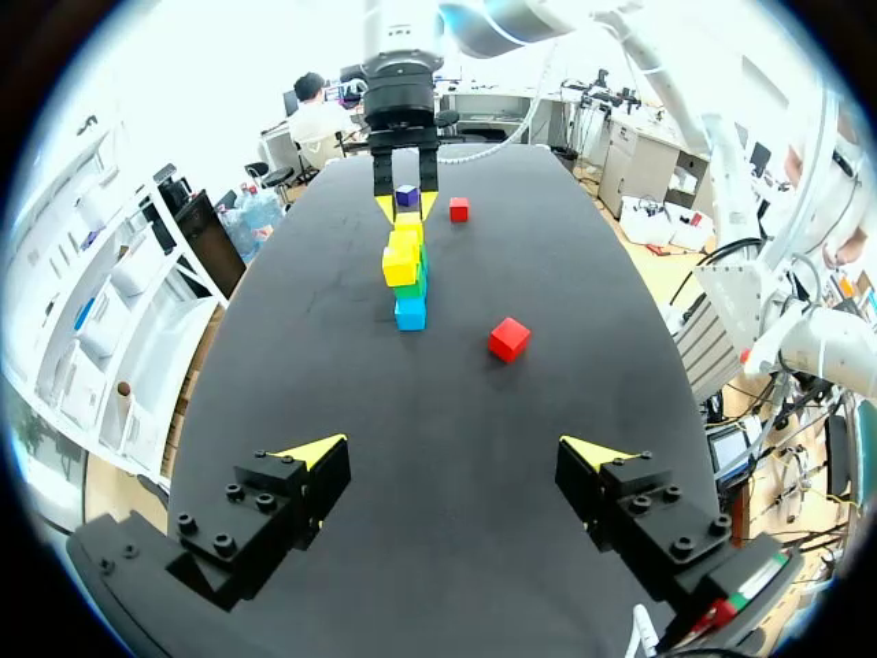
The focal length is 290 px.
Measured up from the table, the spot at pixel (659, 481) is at 0.195 m.
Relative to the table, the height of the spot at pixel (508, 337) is 0.027 m.
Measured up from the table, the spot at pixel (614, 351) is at 0.000 m.
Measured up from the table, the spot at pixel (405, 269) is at 0.080 m.
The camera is 0.268 m above the table.
